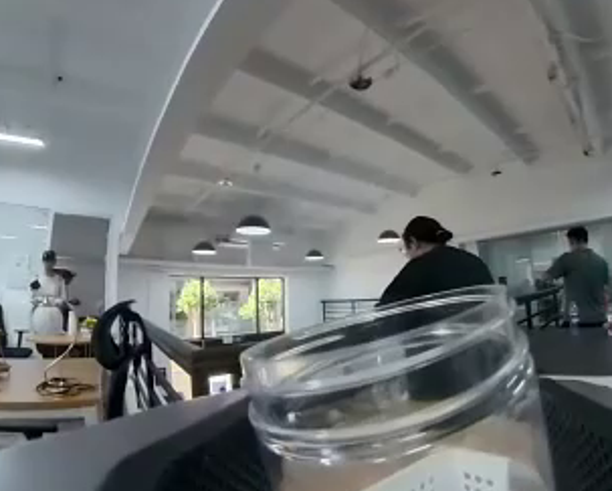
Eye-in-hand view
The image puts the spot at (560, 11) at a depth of 1.58 metres.
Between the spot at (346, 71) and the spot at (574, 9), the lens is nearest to the spot at (574, 9).
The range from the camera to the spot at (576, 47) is 1.87 metres.
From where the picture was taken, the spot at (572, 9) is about 1.54 metres away.
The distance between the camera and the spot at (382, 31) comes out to 2.41 metres.
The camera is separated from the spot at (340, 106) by 3.91 metres.
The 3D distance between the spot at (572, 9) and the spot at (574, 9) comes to 0.02 metres.
